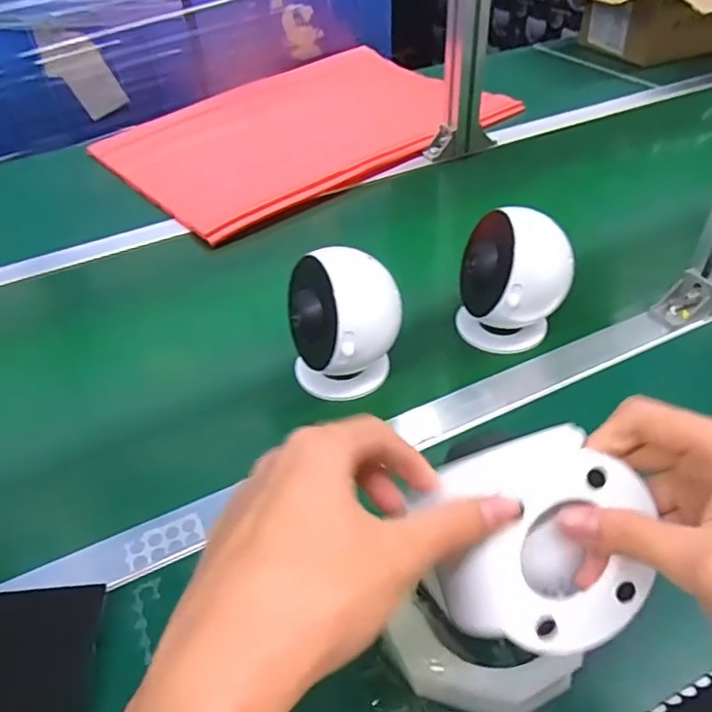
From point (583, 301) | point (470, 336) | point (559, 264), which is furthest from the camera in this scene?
point (583, 301)

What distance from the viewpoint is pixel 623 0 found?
1.026 m

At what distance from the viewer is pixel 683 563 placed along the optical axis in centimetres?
22.0

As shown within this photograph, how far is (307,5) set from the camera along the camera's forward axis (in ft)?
3.408

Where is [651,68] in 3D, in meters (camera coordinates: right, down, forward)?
(0.532, -0.518, 1.045)

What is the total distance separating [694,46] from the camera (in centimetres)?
103.8

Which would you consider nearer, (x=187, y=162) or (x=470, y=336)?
(x=470, y=336)

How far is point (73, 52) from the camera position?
0.921m

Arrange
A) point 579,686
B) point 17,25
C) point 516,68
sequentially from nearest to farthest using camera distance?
1. point 579,686
2. point 17,25
3. point 516,68

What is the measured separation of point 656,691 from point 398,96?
3.446ft

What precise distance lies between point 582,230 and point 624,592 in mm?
1710

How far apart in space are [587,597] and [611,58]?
3.738 feet

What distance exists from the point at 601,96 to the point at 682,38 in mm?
155

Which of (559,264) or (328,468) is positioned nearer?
(328,468)

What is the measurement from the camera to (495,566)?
0.802 ft

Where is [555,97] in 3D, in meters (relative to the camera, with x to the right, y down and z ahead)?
(0.391, -0.505, 1.135)

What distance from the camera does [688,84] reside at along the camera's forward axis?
95.8 centimetres

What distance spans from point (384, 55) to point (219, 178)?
1.399 feet

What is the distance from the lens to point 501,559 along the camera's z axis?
24.5cm

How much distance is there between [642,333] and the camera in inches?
23.21

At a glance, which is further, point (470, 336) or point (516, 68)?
point (516, 68)

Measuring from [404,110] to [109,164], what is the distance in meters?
0.558

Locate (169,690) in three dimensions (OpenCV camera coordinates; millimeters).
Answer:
(-52, 94, 163)
